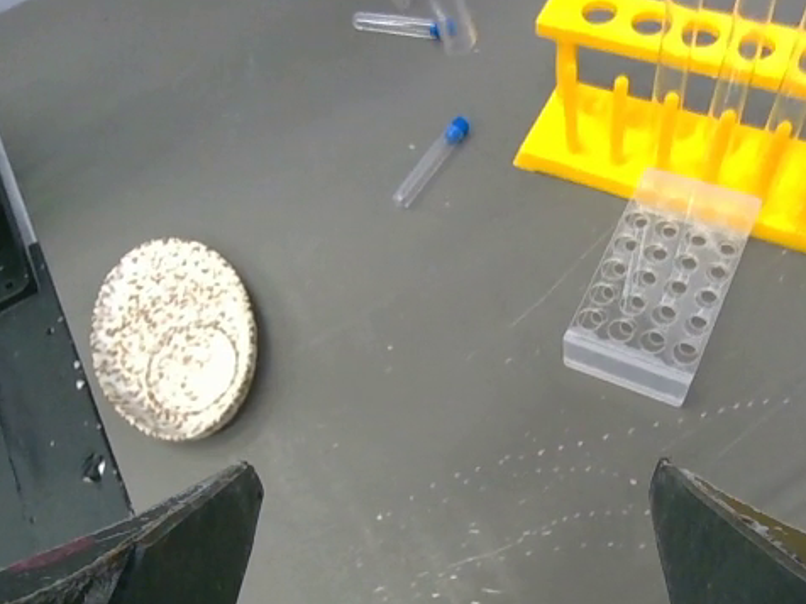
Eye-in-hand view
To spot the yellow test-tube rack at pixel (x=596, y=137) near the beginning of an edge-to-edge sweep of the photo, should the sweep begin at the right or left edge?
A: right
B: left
A

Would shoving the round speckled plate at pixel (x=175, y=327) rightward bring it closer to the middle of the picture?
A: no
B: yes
B

